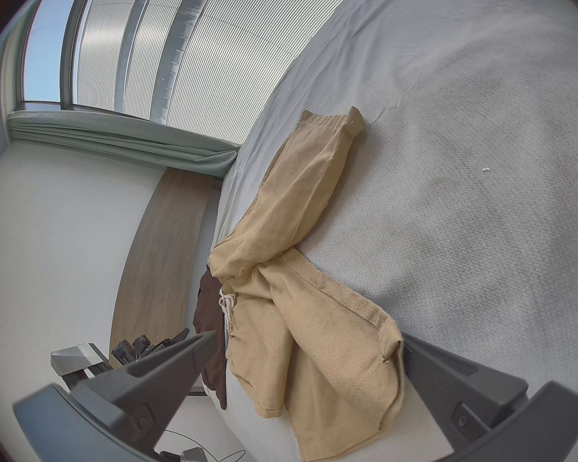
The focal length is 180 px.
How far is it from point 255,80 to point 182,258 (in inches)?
45.93

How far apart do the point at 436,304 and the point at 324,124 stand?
254 mm

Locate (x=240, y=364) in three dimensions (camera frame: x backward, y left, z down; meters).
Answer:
(-0.277, 0.093, 0.242)

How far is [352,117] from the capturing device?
0.495ft

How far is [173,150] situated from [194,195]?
1.144 feet

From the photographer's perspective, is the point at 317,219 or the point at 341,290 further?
the point at 317,219

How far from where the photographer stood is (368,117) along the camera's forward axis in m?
0.171

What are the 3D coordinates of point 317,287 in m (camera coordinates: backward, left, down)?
(-0.170, -0.027, 0.055)

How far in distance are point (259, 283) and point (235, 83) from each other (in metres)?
1.226

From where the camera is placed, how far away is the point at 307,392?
0.144m

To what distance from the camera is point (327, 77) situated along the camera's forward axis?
0.303 metres

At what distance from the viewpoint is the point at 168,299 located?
83.3cm

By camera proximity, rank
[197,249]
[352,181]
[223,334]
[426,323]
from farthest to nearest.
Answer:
[197,249] > [223,334] > [352,181] > [426,323]

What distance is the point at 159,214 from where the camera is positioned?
1041mm

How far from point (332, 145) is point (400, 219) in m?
0.099

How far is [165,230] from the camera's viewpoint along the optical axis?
1016 mm

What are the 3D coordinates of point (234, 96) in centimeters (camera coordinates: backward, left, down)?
(-98.8, 35.7, -86.0)

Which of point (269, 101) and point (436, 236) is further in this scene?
point (269, 101)

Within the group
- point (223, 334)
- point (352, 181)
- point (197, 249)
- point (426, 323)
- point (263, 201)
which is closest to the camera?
point (426, 323)

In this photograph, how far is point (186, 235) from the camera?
1.069 m

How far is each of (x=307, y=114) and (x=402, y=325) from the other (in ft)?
1.167

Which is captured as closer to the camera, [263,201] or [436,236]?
[436,236]

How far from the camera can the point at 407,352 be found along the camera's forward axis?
59 millimetres
